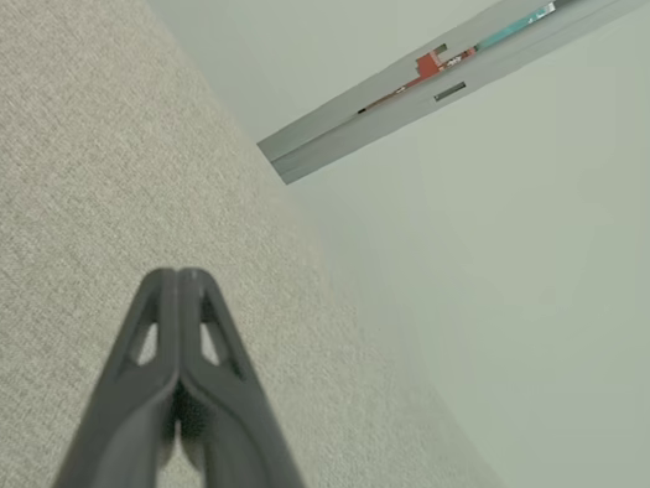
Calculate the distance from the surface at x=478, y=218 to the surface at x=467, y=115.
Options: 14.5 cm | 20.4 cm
14.5 cm
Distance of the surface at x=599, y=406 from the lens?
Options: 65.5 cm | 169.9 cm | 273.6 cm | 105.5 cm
105.5 cm
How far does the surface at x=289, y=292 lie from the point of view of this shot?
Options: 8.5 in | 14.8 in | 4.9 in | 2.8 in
14.8 in
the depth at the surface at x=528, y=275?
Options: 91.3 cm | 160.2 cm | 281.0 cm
91.3 cm
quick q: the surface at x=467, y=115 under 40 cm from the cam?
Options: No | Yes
No
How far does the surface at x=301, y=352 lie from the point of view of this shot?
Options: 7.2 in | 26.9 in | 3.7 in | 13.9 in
13.9 in
